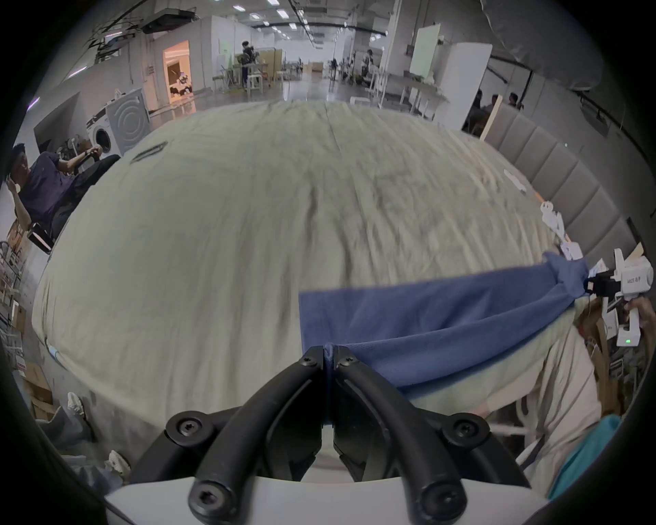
1. depth of pixel (405, 326)
A: 27.5 centimetres
B: 41.5 centimetres
C: 12.1 centimetres
D: 18.2 centimetres
D
2. How do pixel (218, 336) and pixel (317, 162) compare, which is closer to the camera?
A: pixel (317, 162)
B: pixel (218, 336)
B
3. Pixel (198, 325) or pixel (388, 126): which one is farther away from the camera?
A: pixel (198, 325)
B: pixel (388, 126)
B
